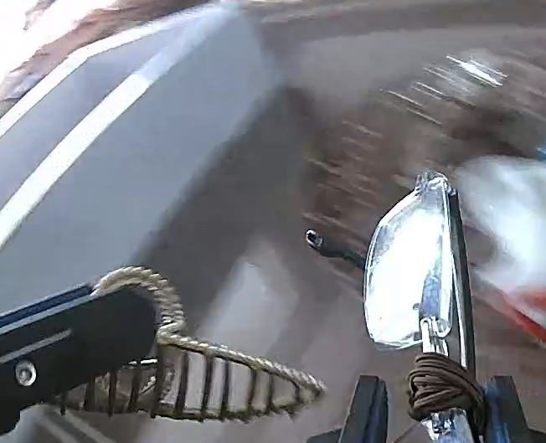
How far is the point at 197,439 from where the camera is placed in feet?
0.809

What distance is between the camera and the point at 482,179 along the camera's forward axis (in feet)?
0.764

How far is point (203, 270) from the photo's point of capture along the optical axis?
0.343 m

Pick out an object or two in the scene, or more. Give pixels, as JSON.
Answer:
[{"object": "comb", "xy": [221, 384]}, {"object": "brown hair tie", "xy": [439, 384]}]

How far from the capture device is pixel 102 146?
0.377 m

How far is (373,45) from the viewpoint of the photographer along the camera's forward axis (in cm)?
50.3

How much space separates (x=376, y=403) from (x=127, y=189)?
33.4 centimetres

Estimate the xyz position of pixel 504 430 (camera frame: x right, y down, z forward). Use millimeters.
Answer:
(41, 39, 82)

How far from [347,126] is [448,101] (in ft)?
0.267

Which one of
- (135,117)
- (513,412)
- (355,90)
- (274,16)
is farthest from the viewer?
(274,16)

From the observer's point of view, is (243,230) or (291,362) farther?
(243,230)

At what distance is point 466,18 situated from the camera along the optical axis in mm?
477

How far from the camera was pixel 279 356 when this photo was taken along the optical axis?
10.32 inches

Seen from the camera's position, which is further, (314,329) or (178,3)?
(178,3)

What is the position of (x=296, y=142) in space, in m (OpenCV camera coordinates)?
(0.018, -0.063, 0.411)

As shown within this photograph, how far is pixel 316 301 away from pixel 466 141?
0.496 ft

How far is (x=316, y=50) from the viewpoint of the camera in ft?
1.806

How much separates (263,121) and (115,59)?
247 millimetres
